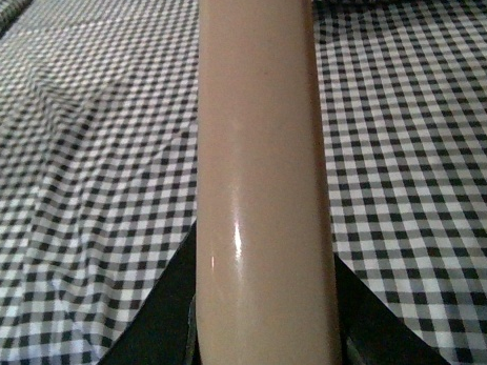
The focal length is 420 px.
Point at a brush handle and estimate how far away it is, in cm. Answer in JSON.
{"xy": [260, 88], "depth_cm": 7.8}
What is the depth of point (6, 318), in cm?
42.0
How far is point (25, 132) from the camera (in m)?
0.667
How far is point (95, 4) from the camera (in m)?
0.998
